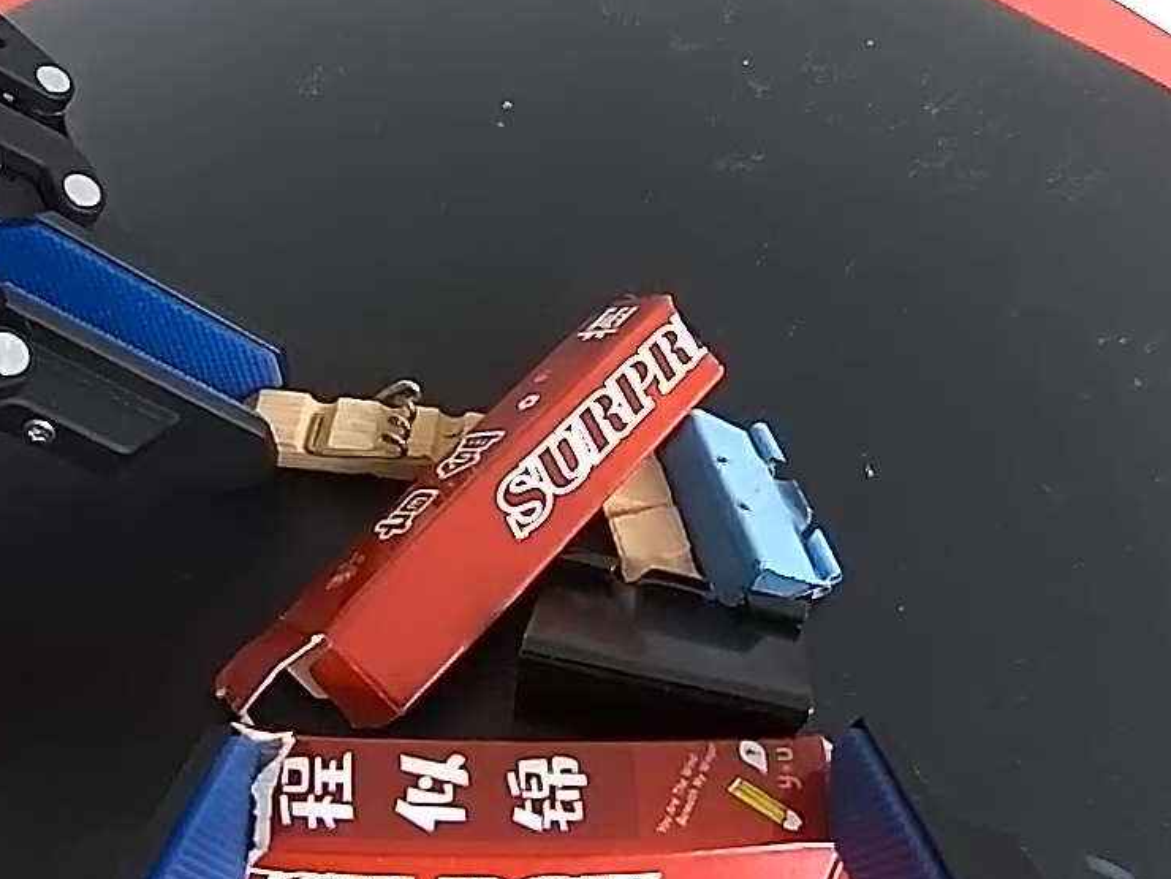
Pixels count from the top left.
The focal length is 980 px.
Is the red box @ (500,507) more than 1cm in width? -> Yes
